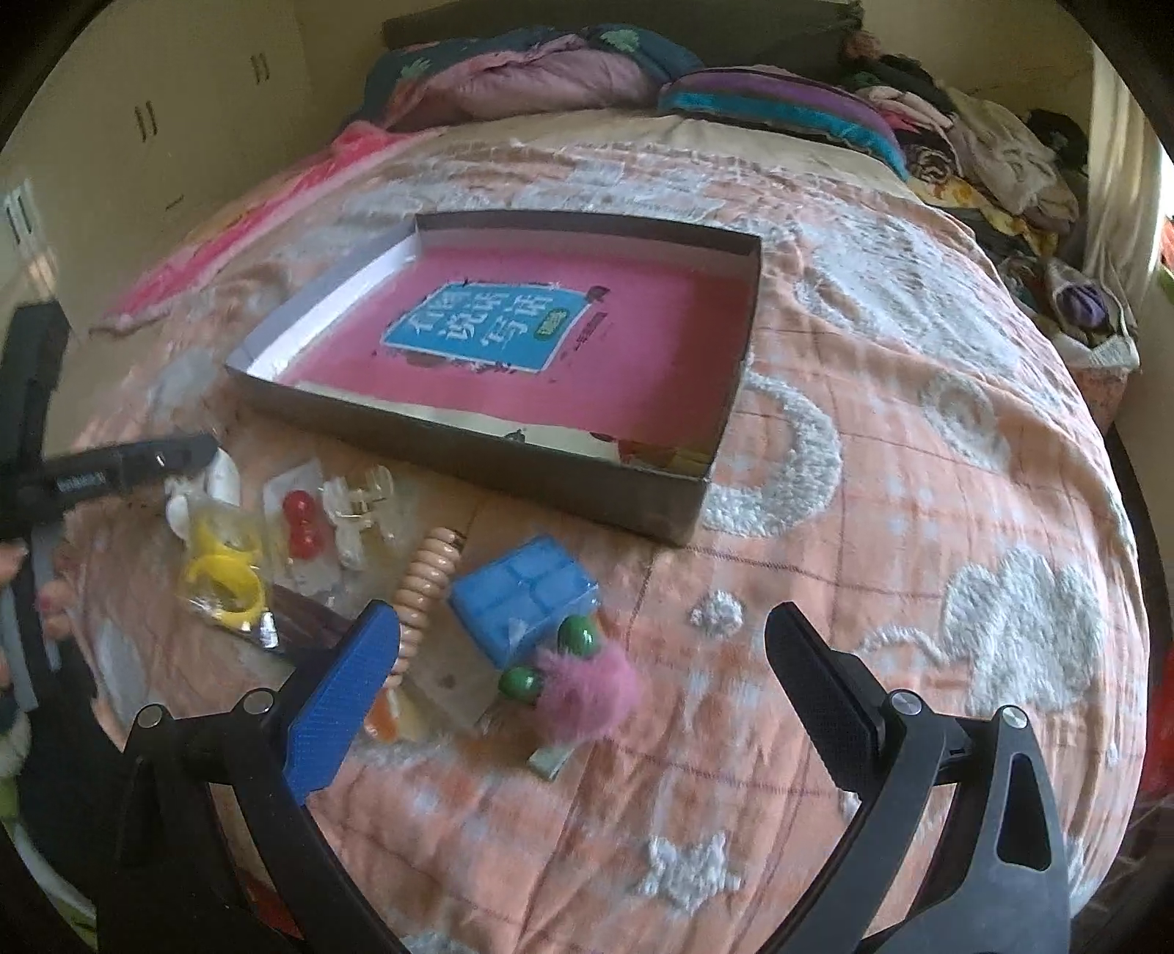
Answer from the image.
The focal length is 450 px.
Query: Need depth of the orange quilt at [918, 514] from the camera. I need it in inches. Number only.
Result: 6.6
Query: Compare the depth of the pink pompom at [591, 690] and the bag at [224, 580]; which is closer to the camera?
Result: pink pompom
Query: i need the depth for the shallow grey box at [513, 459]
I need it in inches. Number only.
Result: 6.5
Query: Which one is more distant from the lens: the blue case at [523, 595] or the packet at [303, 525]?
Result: packet
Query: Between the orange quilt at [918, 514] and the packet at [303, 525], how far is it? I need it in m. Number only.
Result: 0.281
